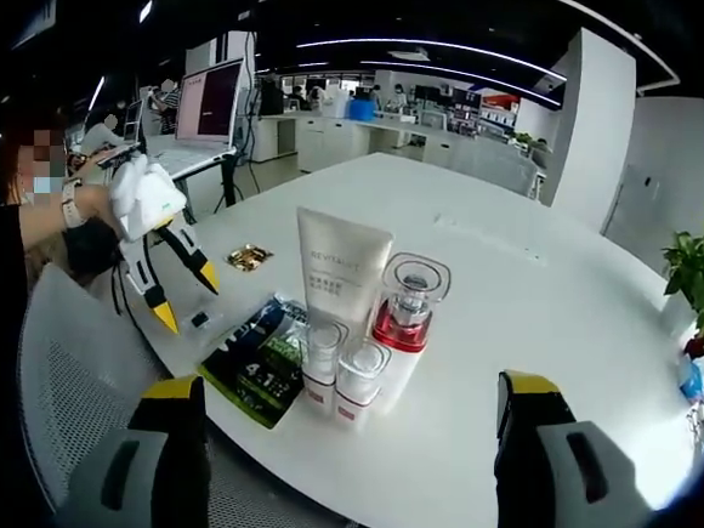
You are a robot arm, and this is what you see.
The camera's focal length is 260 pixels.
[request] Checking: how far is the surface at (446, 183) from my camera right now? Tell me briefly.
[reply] The range from the camera to the surface at (446, 183) is 83.6 cm.
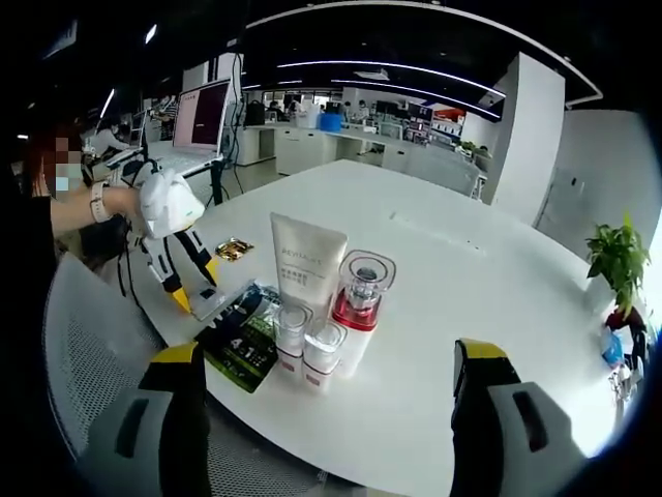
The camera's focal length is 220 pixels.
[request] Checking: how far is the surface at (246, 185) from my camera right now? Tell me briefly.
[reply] The range from the camera to the surface at (246, 185) is 263.2 cm.
